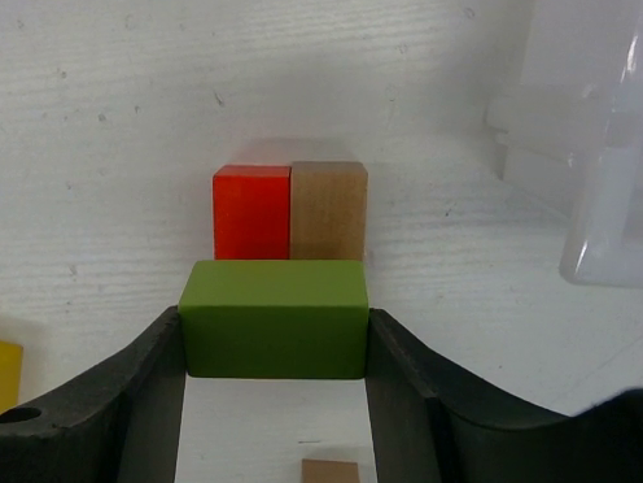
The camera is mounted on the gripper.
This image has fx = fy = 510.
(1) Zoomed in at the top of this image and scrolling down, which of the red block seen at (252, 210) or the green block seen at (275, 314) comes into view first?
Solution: the red block
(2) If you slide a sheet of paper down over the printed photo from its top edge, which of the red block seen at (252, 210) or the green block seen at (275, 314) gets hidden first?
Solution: the red block
